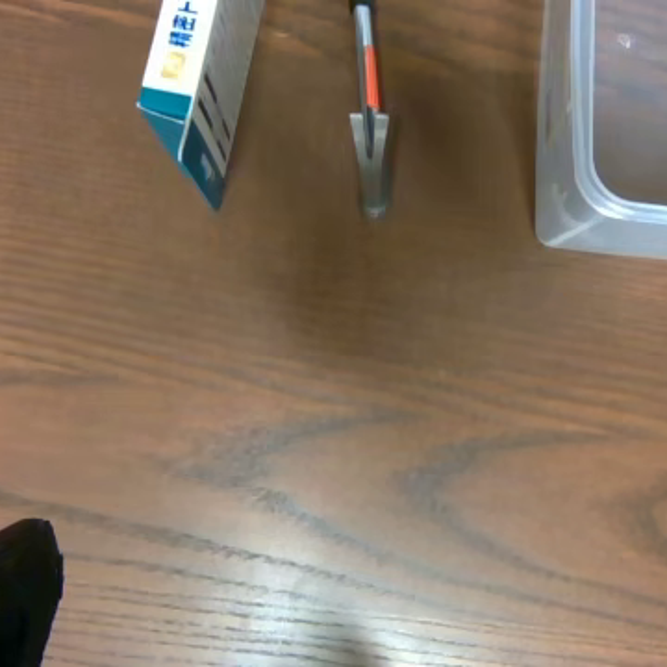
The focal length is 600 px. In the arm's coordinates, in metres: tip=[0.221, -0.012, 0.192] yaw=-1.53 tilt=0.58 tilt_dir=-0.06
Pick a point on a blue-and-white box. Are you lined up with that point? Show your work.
Blue-and-white box: pixel (206, 28)
Spot straight below the gripper: (359, 453)
Error right in the picture ≈ -0.065 m
Error up in the picture ≈ 0.171 m
Picture right, in the arm's axes = (cos(yaw), sin(yaw)) = (cos(-1.53), sin(-1.53)) = (0.041, -0.999)
Picture up, in the arm's axes = (-sin(yaw), cos(yaw)) = (0.999, 0.041)
Move = error right × picture right + error up × picture up = -0.065 × (0.041, -0.999) + 0.171 × (0.999, 0.041) = (0.168, 0.072) m
New position = tip + move = (0.221, -0.012) + (0.168, 0.072) = (0.389, 0.060) m
Length of the move = √(0.168² + 0.072²) = 0.183 m
Lined up (within 0.02 m)? 0.183 ≥ 0.02, so no
